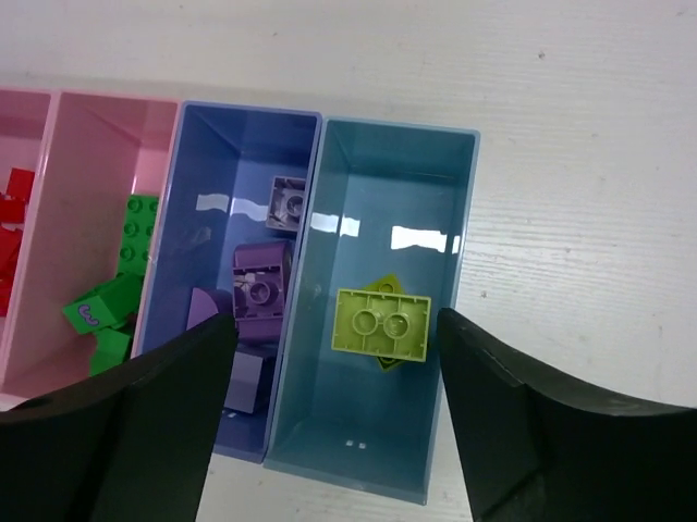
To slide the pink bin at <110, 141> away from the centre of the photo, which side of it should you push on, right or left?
Right
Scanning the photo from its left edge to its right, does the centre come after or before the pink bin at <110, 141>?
After
